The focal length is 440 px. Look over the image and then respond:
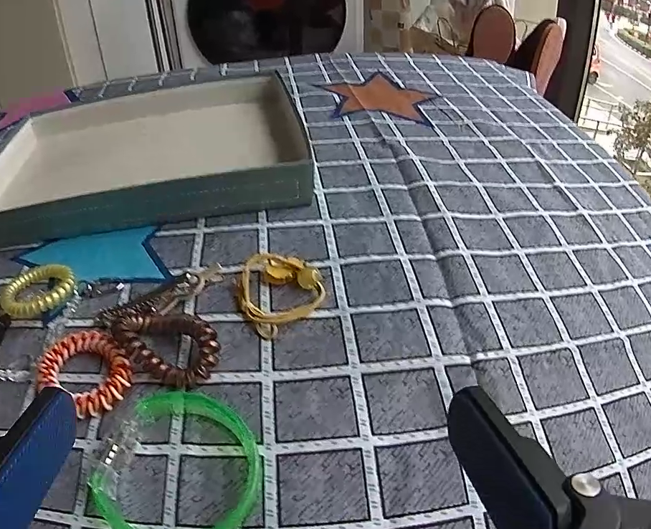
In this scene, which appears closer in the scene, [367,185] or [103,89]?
[367,185]

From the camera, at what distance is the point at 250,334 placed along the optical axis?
0.744 ft

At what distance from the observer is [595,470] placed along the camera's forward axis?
6.55 inches

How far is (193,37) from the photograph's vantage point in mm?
1200

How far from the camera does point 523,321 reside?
9.27 inches

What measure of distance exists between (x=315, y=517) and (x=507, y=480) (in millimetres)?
108

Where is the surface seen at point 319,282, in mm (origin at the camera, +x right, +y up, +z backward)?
(-3, -10, -248)

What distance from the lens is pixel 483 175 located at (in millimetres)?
349

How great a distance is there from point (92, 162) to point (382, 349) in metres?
0.313

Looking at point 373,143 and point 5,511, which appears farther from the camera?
point 373,143

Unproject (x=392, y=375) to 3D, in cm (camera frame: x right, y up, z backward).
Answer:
(3.4, -5.4, -21.0)

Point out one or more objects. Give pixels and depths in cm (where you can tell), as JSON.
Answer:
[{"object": "gold chain", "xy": [279, 293]}, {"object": "empty teal tray", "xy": [127, 206], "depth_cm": 27.6}, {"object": "green bangle", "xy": [180, 476]}, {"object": "orange coil bracelet", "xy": [85, 363]}, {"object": "yellow coil bracelet", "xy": [36, 289]}, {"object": "brown coil bracelet", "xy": [168, 340]}]

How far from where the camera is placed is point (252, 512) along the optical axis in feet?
0.519

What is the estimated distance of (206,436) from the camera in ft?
0.601

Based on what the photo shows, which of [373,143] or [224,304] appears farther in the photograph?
[373,143]

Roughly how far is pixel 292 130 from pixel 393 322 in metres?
0.206

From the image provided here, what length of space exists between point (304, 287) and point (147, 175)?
0.593ft

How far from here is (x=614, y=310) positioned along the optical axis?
24.0 cm
